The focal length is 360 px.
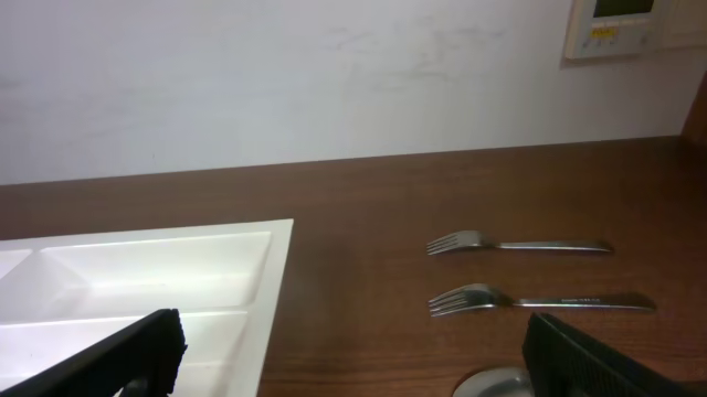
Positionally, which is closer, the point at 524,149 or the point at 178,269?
the point at 178,269

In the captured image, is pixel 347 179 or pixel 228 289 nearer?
pixel 228 289

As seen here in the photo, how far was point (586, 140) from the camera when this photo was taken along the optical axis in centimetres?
60.1

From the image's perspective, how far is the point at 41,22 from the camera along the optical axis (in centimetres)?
51.6

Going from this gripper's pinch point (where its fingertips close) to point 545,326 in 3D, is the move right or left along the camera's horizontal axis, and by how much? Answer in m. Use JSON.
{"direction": "right", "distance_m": 0.047}

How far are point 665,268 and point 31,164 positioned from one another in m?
0.907

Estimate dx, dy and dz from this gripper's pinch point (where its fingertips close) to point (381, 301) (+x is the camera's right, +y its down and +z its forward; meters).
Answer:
(0.029, 0.061, 0.233)

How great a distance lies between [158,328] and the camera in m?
0.084

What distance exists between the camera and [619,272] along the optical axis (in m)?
0.335

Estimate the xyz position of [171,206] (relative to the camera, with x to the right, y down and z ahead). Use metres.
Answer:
(-0.258, 0.014, 0.516)

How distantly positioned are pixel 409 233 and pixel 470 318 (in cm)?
13.1

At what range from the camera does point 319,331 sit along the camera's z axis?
11.93 inches

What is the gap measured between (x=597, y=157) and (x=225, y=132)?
591 mm

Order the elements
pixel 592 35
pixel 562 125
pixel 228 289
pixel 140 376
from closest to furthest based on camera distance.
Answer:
pixel 140 376
pixel 228 289
pixel 592 35
pixel 562 125

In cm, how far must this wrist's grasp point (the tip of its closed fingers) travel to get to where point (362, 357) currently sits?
20.5

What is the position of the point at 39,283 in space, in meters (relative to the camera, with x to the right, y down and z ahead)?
(-0.306, 0.086, 0.349)

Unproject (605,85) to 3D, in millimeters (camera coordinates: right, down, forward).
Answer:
(402, -176, 558)

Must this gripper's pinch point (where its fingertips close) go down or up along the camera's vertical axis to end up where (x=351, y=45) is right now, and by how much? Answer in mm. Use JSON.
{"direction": "up", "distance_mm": 260}

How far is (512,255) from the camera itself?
1.209 feet

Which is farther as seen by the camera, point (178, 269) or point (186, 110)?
point (186, 110)

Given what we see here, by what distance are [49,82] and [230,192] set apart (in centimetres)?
33.7

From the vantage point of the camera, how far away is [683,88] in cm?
56.1

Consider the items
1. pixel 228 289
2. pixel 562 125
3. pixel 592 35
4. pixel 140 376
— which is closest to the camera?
pixel 140 376

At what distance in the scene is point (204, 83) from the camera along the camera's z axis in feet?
1.821

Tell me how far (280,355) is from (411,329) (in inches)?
4.30

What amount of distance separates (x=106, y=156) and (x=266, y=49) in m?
0.340

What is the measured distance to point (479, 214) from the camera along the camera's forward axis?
0.438m
